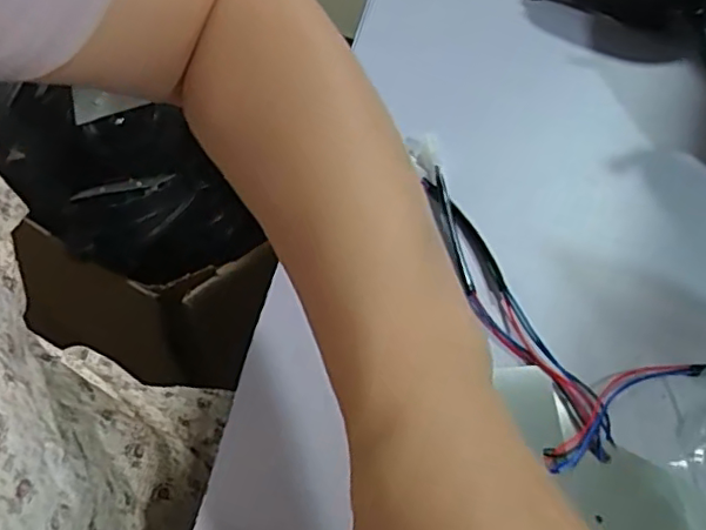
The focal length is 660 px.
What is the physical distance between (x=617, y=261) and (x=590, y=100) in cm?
16.8

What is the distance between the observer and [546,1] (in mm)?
580

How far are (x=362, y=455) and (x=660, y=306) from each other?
0.228 metres

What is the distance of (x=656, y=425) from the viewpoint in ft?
1.002

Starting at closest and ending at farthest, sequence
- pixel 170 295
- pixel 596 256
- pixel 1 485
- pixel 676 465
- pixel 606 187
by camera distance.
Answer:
pixel 1 485 → pixel 676 465 → pixel 596 256 → pixel 606 187 → pixel 170 295

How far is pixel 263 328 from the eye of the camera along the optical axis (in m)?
0.324

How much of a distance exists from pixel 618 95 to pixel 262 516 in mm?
392

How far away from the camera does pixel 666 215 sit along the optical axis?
39.8 centimetres

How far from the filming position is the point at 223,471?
294 mm

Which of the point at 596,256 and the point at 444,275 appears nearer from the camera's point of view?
the point at 444,275

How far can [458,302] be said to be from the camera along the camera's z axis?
22.5 cm

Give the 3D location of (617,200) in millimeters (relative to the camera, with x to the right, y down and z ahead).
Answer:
(168, -41, 409)

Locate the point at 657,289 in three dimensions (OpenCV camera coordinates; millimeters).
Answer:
(170, 14, 361)

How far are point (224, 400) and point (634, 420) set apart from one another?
31.5 centimetres

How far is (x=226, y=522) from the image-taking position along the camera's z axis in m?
0.280

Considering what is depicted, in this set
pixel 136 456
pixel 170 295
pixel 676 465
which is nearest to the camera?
pixel 676 465

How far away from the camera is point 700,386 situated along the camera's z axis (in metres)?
0.322

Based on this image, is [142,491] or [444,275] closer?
[444,275]

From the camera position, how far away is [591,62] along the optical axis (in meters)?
0.515

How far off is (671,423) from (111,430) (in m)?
0.269

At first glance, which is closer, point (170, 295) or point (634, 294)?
point (634, 294)

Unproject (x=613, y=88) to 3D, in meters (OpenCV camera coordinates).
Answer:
(0.200, -0.135, 0.492)

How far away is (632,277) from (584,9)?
31.3 centimetres
